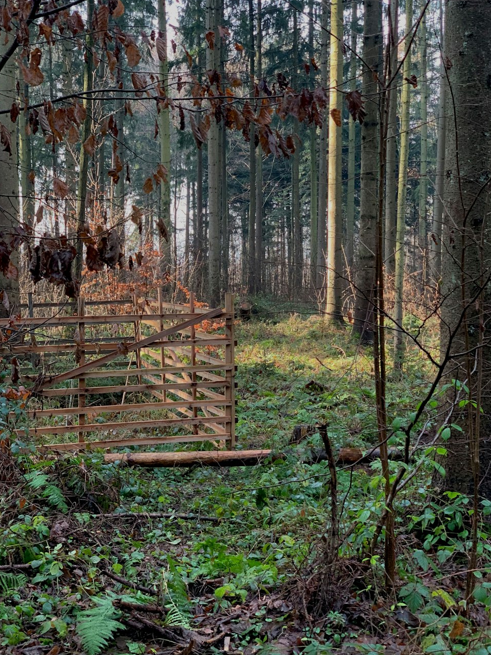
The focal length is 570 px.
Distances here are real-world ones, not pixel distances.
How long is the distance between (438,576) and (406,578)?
235 millimetres

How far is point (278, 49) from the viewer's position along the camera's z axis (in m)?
25.2

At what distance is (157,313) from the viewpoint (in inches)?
413

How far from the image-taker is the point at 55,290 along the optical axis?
11985 mm

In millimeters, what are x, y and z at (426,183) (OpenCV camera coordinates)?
(7278, -5798, 22962)

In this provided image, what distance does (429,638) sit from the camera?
2646mm

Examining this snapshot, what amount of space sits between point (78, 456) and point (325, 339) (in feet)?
32.5

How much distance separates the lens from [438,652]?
2.57m

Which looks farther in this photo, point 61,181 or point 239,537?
point 239,537

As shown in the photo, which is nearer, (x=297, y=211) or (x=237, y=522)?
(x=237, y=522)

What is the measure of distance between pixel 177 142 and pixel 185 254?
9.86 metres

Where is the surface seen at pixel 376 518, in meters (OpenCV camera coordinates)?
(0.81, 1.17, 3.51)

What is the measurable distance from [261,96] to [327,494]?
153 inches

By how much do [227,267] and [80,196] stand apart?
1713 centimetres

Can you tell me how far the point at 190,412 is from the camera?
8.58 m

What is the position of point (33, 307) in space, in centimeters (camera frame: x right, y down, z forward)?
(-345, -33, 934)

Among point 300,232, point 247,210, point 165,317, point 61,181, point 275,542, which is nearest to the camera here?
point 61,181

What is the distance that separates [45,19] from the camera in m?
2.62

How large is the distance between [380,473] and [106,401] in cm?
581

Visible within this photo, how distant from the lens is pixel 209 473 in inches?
253

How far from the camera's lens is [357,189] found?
999 inches

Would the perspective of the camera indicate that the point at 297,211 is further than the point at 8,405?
Yes

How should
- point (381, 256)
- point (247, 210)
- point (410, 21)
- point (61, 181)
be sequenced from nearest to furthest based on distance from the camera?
point (61, 181)
point (381, 256)
point (410, 21)
point (247, 210)
